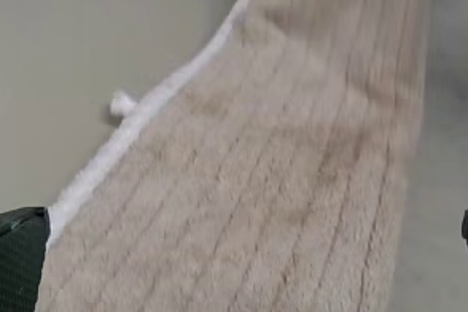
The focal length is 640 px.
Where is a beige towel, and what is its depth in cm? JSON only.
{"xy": [217, 279], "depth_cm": 19.9}
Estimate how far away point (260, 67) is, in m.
0.305
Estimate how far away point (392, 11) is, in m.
0.311
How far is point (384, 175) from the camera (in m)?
0.254
